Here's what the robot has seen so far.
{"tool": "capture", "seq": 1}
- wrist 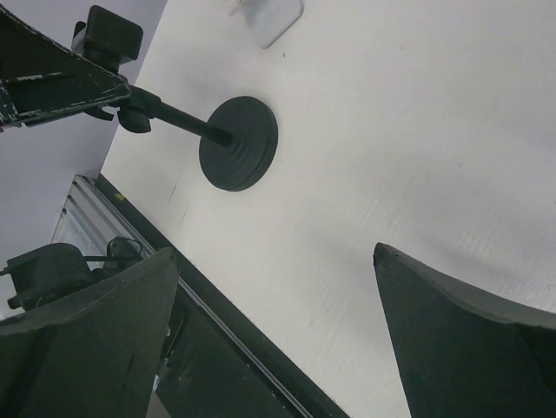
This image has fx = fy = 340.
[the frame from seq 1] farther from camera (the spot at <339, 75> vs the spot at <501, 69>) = spot at <339, 75>
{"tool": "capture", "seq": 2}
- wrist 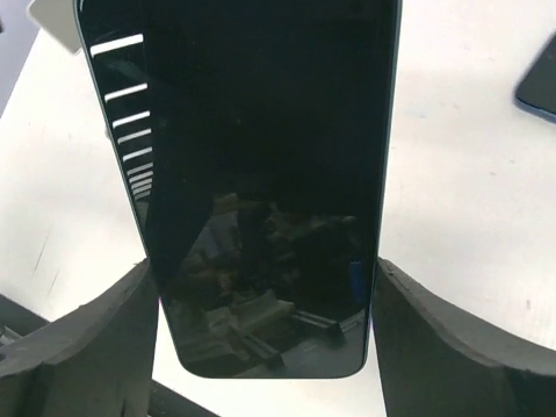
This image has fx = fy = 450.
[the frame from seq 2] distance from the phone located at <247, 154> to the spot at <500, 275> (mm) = 280
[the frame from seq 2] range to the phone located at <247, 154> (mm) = 118
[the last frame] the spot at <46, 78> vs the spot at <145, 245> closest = spot at <145, 245>
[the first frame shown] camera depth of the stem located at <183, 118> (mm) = 336
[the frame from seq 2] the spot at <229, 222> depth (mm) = 129
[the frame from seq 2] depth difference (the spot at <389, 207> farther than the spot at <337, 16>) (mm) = 283
